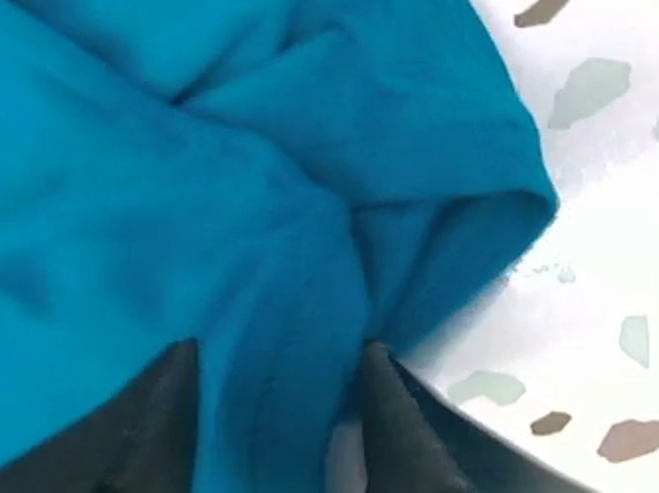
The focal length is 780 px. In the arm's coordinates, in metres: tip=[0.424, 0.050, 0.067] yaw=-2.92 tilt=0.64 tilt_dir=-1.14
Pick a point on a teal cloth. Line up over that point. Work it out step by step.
Teal cloth: pixel (64, 82)
Going straight down, the gripper lands at: (297, 317)
Offset right in the picture: about -0.057 m
Offset up in the picture: about 0.052 m
Picture right, in the arm's axes = (cos(yaw), sin(yaw)) = (cos(-2.92), sin(-2.92)) = (-0.976, -0.220)
Picture up, in the arm's axes = (-sin(yaw), cos(yaw)) = (0.220, -0.976)
Move = offset right * picture right + offset up * picture up = -0.057 * (-0.976, -0.220) + 0.052 * (0.220, -0.976) = (0.067, -0.038) m
Goal = tip + move = (0.424, 0.050) + (0.067, -0.038) = (0.491, 0.012) m
Length of the move = sqrt(0.067^2 + (-0.038)^2) = 0.077 m
Lined up already (within 0.02 m)? 0.077 >= 0.02, so no
